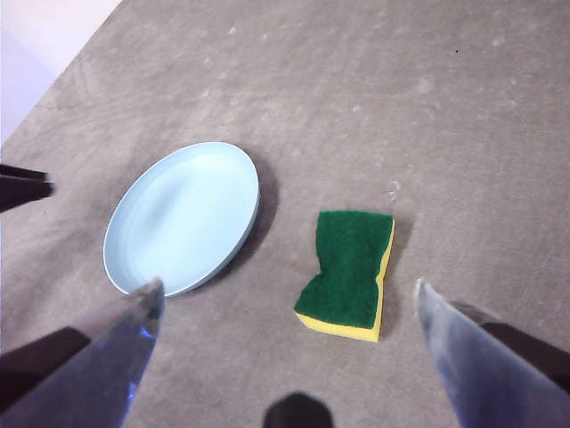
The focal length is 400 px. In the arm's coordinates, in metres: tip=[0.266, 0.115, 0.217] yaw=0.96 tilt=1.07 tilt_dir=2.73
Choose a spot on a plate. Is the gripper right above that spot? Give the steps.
Plate: at (184, 218)
Spot straight below the gripper: (389, 419)
Error right in the picture ≈ -0.205 m
Error up in the picture ≈ 0.225 m
Picture right, in the arm's axes = (cos(yaw), sin(yaw)) = (cos(0.96), sin(0.96)) = (0.574, 0.819)
Picture up, in the arm's axes = (-sin(yaw), cos(yaw)) = (-0.819, 0.574)
Move = error right × picture right + error up × picture up = -0.205 × (0.574, 0.819) + 0.225 × (-0.819, 0.574) = (-0.302, -0.039) m
Goal = tip + move = (0.266, 0.115) + (-0.302, -0.039) = (-0.036, 0.076) m
Distance to move = √((-0.302)² + (-0.039)²) = 0.305 m
Lined up (within 0.02 m)? 0.305 ≥ 0.02, so no
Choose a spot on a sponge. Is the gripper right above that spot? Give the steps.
Sponge: at (339, 303)
Spot straight below the gripper: (389, 419)
Error right in the picture ≈ -0.021 m
Error up in the picture ≈ 0.074 m
Picture right, in the arm's axes = (cos(yaw), sin(yaw)) = (cos(0.96), sin(0.96)) = (0.574, 0.819)
Picture up, in the arm's axes = (-sin(yaw), cos(yaw)) = (-0.819, 0.574)
Move = error right × picture right + error up × picture up = -0.021 × (0.574, 0.819) + 0.074 × (-0.819, 0.574) = (-0.073, 0.025) m
Goal = tip + move = (0.266, 0.115) + (-0.073, 0.025) = (0.193, 0.140) m
Distance to move = √((-0.073)² + 0.025²) = 0.077 m
Lined up (within 0.02 m)? 0.077 ≥ 0.02, so no
